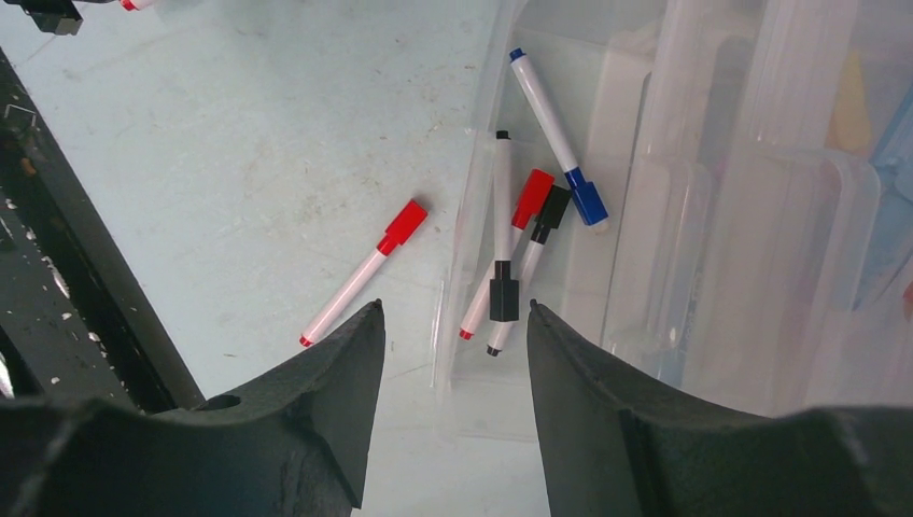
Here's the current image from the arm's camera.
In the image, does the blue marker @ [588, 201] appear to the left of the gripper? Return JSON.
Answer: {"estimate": false}
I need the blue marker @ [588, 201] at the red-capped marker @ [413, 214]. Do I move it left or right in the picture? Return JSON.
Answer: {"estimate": "left"}
